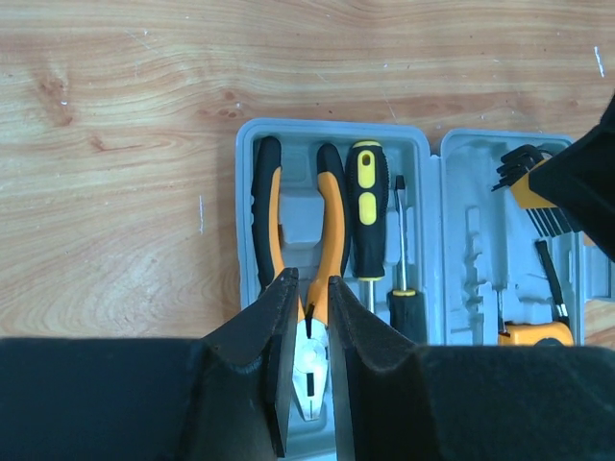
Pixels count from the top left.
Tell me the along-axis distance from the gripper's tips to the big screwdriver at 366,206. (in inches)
2.9

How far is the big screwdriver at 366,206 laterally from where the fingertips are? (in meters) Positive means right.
+0.030

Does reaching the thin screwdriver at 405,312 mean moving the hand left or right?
right

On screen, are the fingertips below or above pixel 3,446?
above

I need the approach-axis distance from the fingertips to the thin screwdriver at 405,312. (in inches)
1.2

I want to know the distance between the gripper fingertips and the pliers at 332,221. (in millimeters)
76

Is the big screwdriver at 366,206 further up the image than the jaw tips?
yep

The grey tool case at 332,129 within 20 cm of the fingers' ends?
yep

